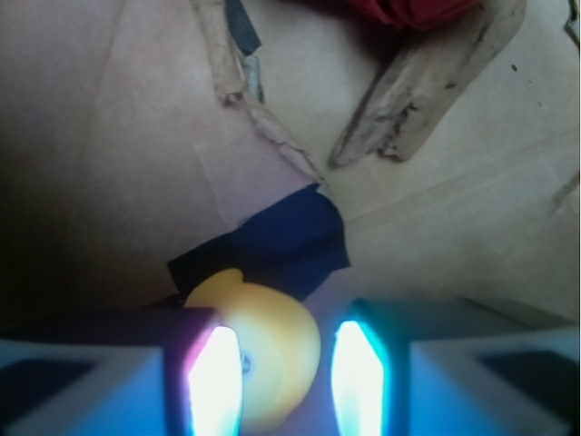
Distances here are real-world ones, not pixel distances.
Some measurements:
I'm wondering how far pixel (543, 181) is from pixel (442, 263).
1.6 in
distance camera pixel (327, 103)
3.0 in
What's the camera depth reading for pixel (543, 181)?
3.3 in
Can you estimate how far pixel (212, 136) is from pixel (565, 243)?
4.2 in
the depth at pixel (444, 256)?
3.3 in
